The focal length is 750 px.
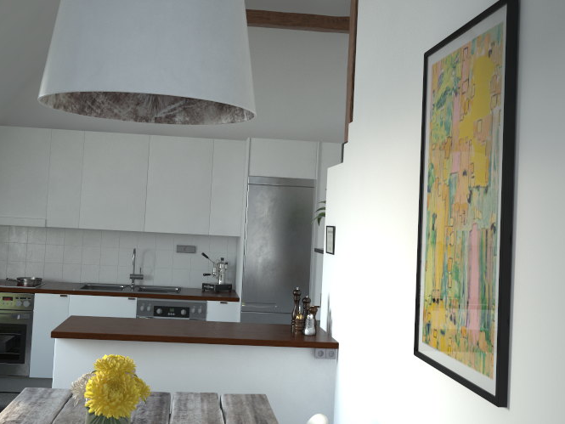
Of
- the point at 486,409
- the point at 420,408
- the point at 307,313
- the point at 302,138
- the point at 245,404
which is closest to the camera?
the point at 486,409

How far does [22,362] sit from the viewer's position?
6.55 meters

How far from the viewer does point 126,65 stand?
82.0 inches

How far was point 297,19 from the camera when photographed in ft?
23.5

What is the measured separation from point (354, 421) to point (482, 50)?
7.57 feet

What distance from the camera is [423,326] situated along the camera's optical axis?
9.39 feet

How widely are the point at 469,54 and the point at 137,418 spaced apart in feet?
6.29

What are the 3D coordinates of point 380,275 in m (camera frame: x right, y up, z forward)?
(0.47, -0.30, 3.63)

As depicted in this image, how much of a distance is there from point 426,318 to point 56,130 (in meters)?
4.94

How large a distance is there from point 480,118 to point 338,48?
5.47m

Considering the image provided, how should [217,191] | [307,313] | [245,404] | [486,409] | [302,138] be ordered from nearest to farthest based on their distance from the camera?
[486,409] < [245,404] < [307,313] < [217,191] < [302,138]

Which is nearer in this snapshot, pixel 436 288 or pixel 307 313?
pixel 436 288

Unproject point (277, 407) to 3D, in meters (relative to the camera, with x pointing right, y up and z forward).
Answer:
(-0.03, -1.16, 4.52)

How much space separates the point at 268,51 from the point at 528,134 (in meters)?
5.72

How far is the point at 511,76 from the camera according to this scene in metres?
2.17

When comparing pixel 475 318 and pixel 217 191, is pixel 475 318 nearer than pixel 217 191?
Yes

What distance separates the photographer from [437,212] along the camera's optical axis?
2.74 metres

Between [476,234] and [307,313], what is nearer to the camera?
[476,234]

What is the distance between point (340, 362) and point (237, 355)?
23.9 inches

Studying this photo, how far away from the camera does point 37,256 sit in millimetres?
7291

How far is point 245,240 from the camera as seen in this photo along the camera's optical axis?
6.77 metres

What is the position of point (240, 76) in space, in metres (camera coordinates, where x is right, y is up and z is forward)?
(-0.13, 0.41, 2.27)

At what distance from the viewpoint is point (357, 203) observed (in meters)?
4.21
